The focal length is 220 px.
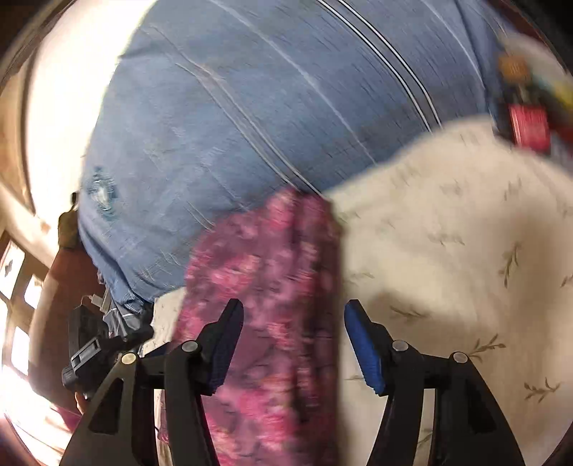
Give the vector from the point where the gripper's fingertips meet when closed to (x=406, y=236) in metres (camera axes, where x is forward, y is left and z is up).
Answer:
(0.006, -0.079, 0.042)

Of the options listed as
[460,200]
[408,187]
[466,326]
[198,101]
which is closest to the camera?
[466,326]

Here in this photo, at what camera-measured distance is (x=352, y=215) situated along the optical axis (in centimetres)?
18.3

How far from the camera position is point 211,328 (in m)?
0.083

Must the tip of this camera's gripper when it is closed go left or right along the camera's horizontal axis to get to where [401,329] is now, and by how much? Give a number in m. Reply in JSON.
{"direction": "right", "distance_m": 0.062}

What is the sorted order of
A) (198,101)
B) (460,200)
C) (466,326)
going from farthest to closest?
1. (198,101)
2. (460,200)
3. (466,326)

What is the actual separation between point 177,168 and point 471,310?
32.7 cm

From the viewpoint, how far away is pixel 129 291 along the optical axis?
1.888 feet

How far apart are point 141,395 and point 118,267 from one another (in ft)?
2.222

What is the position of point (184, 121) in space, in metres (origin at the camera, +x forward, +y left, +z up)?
(0.209, 0.122, 0.144)

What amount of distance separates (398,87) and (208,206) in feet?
0.859

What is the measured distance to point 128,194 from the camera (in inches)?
12.55

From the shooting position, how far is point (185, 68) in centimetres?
16.5

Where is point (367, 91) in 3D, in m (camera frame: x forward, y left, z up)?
(0.148, -0.068, 0.132)

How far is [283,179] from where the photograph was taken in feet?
0.744

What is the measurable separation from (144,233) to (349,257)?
391 mm

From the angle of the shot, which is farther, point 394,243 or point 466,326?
point 394,243

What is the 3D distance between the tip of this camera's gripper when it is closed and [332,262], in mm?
53

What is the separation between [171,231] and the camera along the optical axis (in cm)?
33.7

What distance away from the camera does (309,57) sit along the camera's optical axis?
0.140 metres

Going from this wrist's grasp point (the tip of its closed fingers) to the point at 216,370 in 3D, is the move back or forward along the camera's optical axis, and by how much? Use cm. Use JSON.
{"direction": "back", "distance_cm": 6.3}

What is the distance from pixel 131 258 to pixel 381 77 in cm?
60.4

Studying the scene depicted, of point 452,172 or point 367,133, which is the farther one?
point 367,133

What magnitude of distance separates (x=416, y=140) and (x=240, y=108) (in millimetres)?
172

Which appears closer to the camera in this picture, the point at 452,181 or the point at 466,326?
the point at 466,326

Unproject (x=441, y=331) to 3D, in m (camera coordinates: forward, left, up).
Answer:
(0.089, -0.080, -0.045)

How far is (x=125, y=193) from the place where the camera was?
1.045 ft
